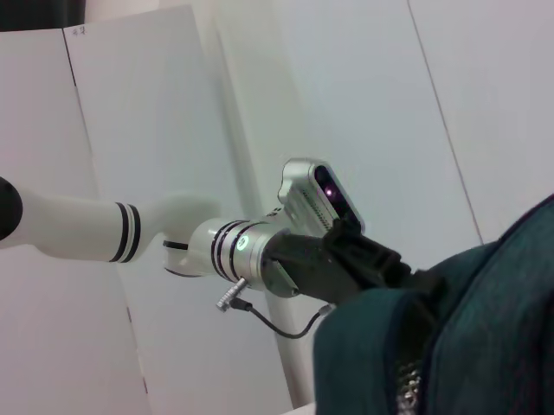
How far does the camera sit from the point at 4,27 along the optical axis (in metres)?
3.54

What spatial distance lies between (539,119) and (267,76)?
0.69m

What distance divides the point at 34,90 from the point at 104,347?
71.6 cm

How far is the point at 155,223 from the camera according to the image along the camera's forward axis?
1.610ft

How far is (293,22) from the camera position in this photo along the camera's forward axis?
40.47 inches

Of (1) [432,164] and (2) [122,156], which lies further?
(2) [122,156]

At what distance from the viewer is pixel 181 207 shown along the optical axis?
0.51 m

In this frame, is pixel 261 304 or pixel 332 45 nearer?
pixel 332 45

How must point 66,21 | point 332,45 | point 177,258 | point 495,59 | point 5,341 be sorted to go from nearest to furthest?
point 177,258 < point 495,59 < point 332,45 < point 5,341 < point 66,21

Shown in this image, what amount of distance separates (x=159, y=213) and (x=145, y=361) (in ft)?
3.34

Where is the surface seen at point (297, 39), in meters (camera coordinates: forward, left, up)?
(1.028, -0.028, 0.332)

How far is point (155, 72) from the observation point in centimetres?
146.6

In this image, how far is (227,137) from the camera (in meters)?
1.44

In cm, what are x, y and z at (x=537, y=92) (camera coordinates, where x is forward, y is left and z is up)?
(59.2, -28.4, 13.1)

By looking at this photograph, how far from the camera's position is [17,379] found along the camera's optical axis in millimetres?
1342

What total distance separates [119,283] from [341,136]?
78.3 cm

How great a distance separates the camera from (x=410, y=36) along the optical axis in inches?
29.48

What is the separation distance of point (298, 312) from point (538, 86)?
86.3 cm

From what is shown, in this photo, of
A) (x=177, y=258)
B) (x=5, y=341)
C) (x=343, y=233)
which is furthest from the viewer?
(x=5, y=341)

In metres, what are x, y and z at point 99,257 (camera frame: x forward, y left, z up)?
(0.472, 0.164, -0.043)

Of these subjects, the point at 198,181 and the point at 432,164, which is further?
the point at 198,181

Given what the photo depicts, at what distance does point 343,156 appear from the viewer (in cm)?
96.8

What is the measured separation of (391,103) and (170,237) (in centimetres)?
45.9
